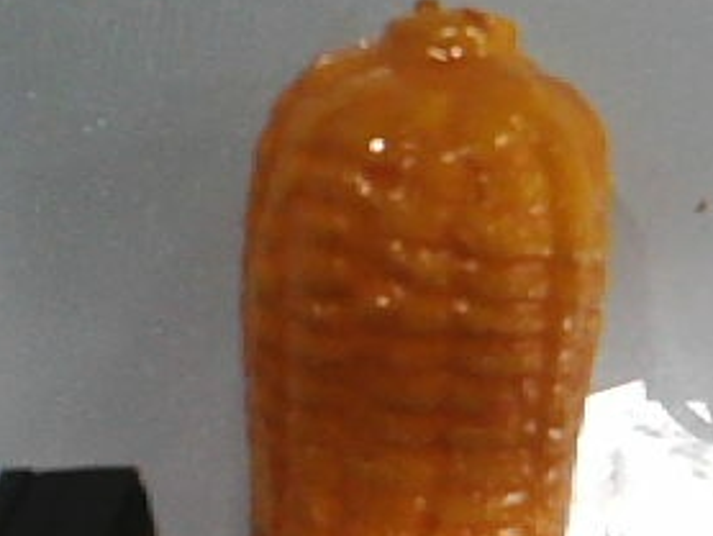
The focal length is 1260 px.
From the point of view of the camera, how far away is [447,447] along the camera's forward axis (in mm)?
133

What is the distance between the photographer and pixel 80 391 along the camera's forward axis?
18.5 centimetres

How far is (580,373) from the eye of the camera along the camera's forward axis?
0.453 feet

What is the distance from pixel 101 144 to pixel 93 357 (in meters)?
0.031

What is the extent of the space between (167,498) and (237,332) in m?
0.027

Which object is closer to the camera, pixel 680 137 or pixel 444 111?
pixel 444 111

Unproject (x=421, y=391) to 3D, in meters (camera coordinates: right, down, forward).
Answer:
(0.007, 0.013, 0.132)

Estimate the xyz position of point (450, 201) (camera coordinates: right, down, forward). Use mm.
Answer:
(10, -7, 131)

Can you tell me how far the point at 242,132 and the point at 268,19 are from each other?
0.016 m

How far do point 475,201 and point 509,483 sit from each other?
30 mm

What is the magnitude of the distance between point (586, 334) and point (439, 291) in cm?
1.8

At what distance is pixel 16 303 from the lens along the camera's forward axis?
0.601 ft

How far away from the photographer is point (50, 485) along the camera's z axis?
10.8 cm

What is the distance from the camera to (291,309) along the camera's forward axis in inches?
5.41

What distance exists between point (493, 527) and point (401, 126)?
0.044 meters

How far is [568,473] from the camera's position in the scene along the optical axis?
14.1 centimetres

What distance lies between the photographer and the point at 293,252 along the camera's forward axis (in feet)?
0.450

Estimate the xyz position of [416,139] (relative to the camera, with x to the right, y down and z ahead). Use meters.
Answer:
(0.006, -0.013, 0.132)

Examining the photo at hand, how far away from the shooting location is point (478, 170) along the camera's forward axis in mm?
131

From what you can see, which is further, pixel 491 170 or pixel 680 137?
pixel 680 137
